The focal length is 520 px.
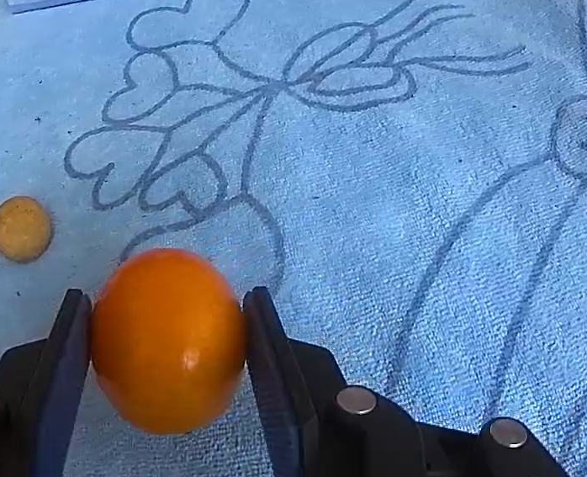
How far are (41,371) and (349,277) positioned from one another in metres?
0.11

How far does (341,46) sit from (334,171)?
7.6cm

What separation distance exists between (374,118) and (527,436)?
152mm

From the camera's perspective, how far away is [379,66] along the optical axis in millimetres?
224

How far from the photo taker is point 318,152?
0.20 m

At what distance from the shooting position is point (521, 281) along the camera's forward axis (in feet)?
0.52

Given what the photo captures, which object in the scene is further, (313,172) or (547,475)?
(313,172)

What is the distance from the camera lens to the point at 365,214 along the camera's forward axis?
0.598 feet

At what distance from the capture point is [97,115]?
23.5cm

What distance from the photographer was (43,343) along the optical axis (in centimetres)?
9.1

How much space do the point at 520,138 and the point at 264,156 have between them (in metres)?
0.10

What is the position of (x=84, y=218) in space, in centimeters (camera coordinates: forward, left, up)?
(20.0, 8.5, 0.7)

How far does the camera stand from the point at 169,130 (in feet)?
0.73

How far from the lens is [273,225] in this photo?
185mm

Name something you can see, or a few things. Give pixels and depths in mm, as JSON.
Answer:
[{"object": "desk", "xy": [467, 155], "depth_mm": 189}, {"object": "orange", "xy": [168, 341], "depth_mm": 105}]

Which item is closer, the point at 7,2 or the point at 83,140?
the point at 83,140

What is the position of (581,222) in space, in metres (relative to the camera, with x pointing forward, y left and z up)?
(0.164, -0.104, 0.002)

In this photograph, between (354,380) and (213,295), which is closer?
(213,295)
